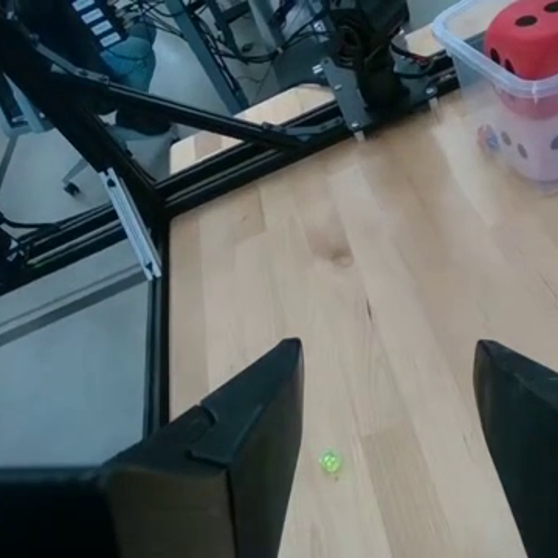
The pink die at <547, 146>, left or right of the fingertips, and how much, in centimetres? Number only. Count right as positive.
18.1
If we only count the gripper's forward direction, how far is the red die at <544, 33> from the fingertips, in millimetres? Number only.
360
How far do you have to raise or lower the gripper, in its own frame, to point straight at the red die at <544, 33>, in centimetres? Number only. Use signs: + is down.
-9.8
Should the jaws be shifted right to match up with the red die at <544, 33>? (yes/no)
Yes.
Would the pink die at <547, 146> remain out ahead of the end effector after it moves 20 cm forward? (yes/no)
Yes.
